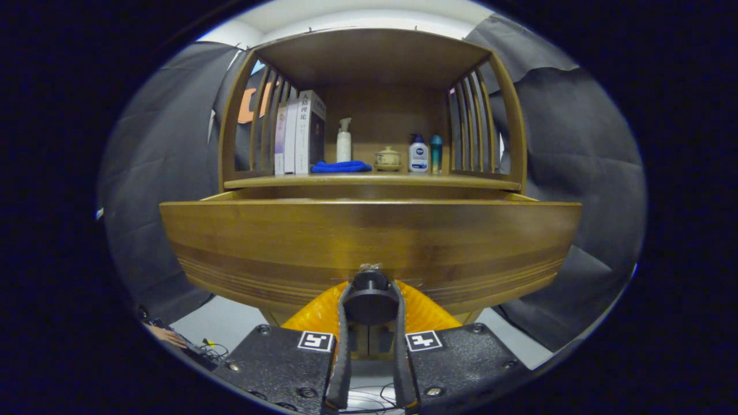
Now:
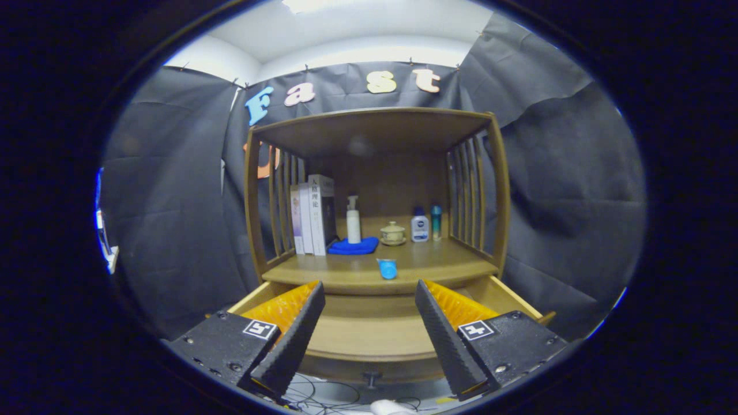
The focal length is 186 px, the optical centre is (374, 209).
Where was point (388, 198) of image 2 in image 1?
[384, 128]
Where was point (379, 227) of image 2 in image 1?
[372, 153]
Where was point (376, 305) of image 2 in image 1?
hidden
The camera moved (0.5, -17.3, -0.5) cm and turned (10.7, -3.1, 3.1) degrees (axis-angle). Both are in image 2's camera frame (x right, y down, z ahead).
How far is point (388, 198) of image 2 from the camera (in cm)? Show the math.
Match in image 1: (384, 128)
Lens distortion: too large to triangulate
Estimated depth ≈ 66.5 cm
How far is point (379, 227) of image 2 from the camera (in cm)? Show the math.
Match in image 1: (372, 153)
Lens distortion: too large to triangulate
Estimated depth ≈ 67.0 cm
